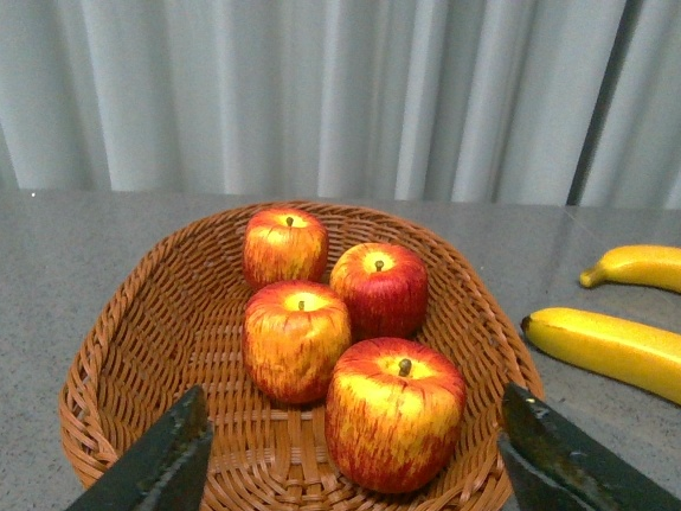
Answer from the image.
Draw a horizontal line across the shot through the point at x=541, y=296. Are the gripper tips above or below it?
below
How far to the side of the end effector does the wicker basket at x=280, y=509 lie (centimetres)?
left by 2cm
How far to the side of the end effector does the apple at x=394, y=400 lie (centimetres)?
right by 3cm
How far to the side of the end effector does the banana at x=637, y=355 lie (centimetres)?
right by 22cm
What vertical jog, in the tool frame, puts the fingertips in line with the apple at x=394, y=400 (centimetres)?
down by 7cm
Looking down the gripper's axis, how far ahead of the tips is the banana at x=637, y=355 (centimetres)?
about 18cm
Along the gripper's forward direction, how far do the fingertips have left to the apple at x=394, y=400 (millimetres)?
about 73mm
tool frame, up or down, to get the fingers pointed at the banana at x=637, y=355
down
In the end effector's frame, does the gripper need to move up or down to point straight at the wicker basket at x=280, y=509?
down
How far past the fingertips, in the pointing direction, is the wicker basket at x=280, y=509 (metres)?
about 0.07m
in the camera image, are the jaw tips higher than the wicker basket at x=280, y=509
yes
